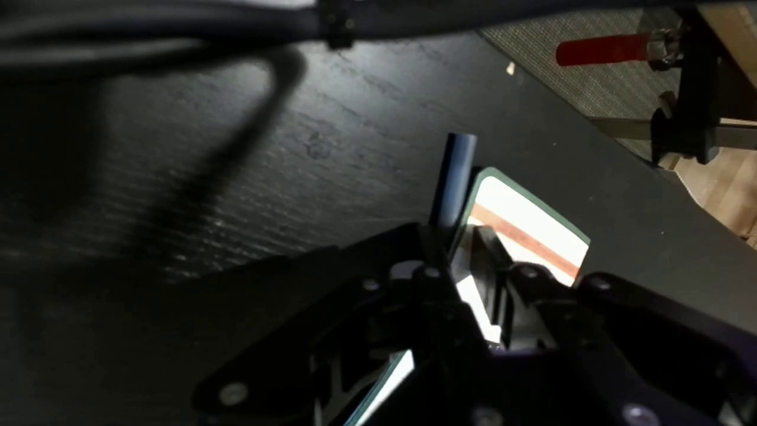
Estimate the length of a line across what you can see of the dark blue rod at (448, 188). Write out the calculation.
Actual size ≈ 1.2 cm
Endpoints: (437, 186), (467, 192)
Size in the image = √((467 - 437)² + (192 - 186)²) = 31 px
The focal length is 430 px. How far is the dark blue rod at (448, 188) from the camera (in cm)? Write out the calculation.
Depth = focal length · actual size / size in the image = 430 · 1.2 / 31 = 16.6 cm
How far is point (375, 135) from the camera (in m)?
0.152
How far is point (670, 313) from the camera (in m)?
0.107
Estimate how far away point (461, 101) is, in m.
0.166
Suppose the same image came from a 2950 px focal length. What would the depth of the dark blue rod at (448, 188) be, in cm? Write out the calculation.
Depth = focal length · actual size / size in the image = 2950 · 1.2 / 31 = 114.2 cm
